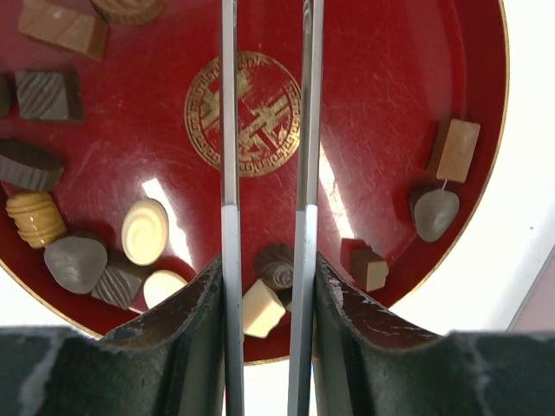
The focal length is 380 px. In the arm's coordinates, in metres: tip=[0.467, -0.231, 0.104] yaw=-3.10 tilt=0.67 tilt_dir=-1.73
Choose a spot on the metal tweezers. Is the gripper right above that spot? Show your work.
Metal tweezers: pixel (300, 370)
Spot straight below the gripper: (249, 208)
Gap right in the image ≈ 0.002 m
Gap up in the image ≈ -0.020 m
Image right, in the arm's axes = (cos(yaw), sin(yaw)) = (cos(-3.10), sin(-3.10)) = (-0.999, -0.042)
Image up, in the arm's axes = (-sin(yaw), cos(yaw)) = (0.042, -0.999)
Move = gap right · image right + gap up · image up = 0.002 · (-0.999, -0.042) + (-0.020) · (0.042, -0.999) = (-0.003, 0.020) m
Goal = tip + move = (0.467, -0.231) + (-0.003, 0.020) = (0.464, -0.211) m
Distance to move = √((-0.003)² + 0.020²) = 0.02022 m
Lined up (within 0.02 m)? 0.02022 ≥ 0.02, so no
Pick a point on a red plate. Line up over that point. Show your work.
Red plate: pixel (415, 51)
Spot straight below the gripper: (249, 208)
Gap right in the image ≈ 0.101 m
Gap up in the image ≈ 0.093 m
Image right, in the arm's axes = (cos(yaw), sin(yaw)) = (cos(-3.10), sin(-3.10)) = (-0.999, -0.042)
Image up, in the arm's axes = (-sin(yaw), cos(yaw)) = (0.042, -0.999)
Move = gap right · image right + gap up · image up = 0.101 · (-0.999, -0.042) + 0.093 · (0.042, -0.999) = (-0.097, -0.097) m
Goal = tip + move = (0.467, -0.231) + (-0.097, -0.097) = (0.370, -0.328) m
Distance to move = √((-0.097)² + (-0.097)²) = 0.137 m
Lined up already (within 0.02 m)? 0.137 ≥ 0.02, so no
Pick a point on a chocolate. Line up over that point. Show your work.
Chocolate: pixel (19, 164)
Spot straight below the gripper: (249, 208)
Gap right in the image ≈ -0.115 m
Gap up in the image ≈ 0.033 m
Image right, in the arm's axes = (cos(yaw), sin(yaw)) = (cos(-3.10), sin(-3.10)) = (-0.999, -0.042)
Image up, in the arm's axes = (-sin(yaw), cos(yaw)) = (0.042, -0.999)
Move = gap right · image right + gap up · image up = -0.115 · (-0.999, -0.042) + 0.033 · (0.042, -0.999) = (0.116, -0.028) m
Goal = tip + move = (0.467, -0.231) + (0.116, -0.028) = (0.583, -0.259) m
Distance to move = √(0.116² + (-0.028)²) = 0.119 m
Lined up already (within 0.02 m)? 0.119 ≥ 0.02, so no
